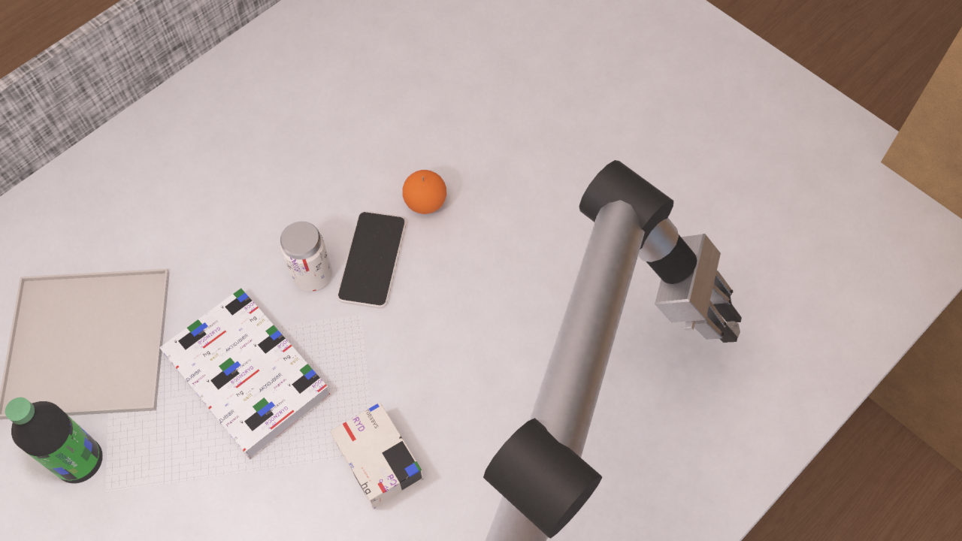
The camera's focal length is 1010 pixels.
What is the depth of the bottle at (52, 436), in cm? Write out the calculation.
Actual span ~ 6.7 cm
Endpoints: (34, 459), (69, 416)
Span in pixels = sqrt((69 - 34)**2 + (459 - 416)**2) = 55 px
Distance = focal length * actual span / span in pixels = 1010 * 6.7 / 55 = 123.0 cm
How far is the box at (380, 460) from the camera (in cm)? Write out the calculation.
Actual span ~ 11.9 cm
Endpoints: (354, 416), (399, 492)
Span in pixels = sqrt((399 - 354)**2 + (492 - 416)**2) = 88 px
Distance = focal length * actual span / span in pixels = 1010 * 11.9 / 88 = 136.6 cm
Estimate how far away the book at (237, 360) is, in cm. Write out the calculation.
Actual span ~ 21.1 cm
Endpoints: (202, 316), (291, 426)
Span in pixels = sqrt((291 - 202)**2 + (426 - 316)**2) = 141 px
Distance = focal length * actual span / span in pixels = 1010 * 21.1 / 141 = 151.1 cm
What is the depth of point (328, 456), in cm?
139.5
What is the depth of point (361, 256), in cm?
153.2
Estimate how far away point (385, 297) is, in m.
1.50
